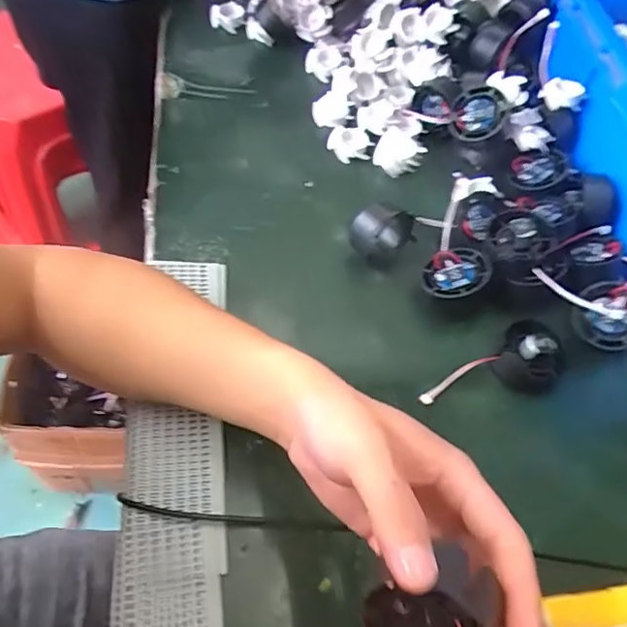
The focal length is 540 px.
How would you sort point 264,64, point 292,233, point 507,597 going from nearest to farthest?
point 507,597
point 292,233
point 264,64

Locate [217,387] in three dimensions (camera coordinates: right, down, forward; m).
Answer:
(-0.055, 0.042, 0.313)

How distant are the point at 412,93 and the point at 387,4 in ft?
0.320

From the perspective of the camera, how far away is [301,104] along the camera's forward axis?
0.548 metres

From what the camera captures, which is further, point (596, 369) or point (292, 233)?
point (292, 233)

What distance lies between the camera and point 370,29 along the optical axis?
0.565 m

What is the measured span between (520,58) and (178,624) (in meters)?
0.565

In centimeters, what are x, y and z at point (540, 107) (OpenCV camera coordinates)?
(21.7, -19.8, 52.0)

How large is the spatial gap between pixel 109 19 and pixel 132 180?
0.328m

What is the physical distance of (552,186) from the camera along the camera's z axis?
0.498m

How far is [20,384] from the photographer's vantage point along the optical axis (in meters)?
0.886

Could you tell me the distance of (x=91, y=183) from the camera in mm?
945

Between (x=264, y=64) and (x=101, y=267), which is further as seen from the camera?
(x=264, y=64)

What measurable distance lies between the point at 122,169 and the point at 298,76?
1.445 ft

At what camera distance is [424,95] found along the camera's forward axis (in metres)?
0.535

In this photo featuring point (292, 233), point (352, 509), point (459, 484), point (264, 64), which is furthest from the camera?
point (264, 64)

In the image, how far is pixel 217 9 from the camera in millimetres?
614

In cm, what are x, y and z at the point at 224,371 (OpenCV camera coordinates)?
(-5.1, 3.3, 30.9)

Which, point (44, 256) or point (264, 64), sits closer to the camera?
point (44, 256)

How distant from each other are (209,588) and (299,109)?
0.431m

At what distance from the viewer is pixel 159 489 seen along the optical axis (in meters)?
0.371

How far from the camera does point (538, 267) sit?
431 millimetres

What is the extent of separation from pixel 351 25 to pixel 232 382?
1.444 feet
